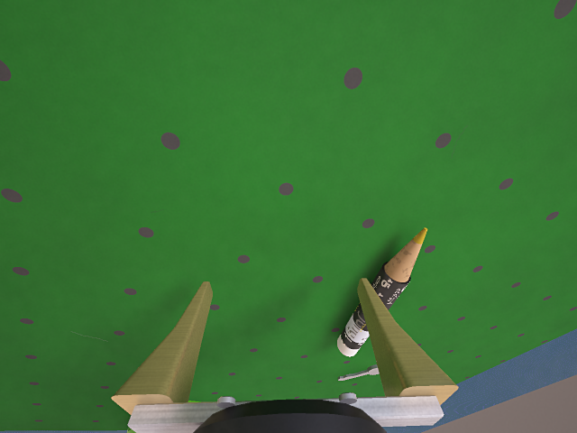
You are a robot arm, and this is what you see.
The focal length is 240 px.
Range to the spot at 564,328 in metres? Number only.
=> 0.250
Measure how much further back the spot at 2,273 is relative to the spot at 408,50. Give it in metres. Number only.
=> 0.041
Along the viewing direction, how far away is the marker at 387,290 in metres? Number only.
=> 0.143
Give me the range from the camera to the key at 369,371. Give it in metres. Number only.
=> 0.255
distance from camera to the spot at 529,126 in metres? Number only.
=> 0.105
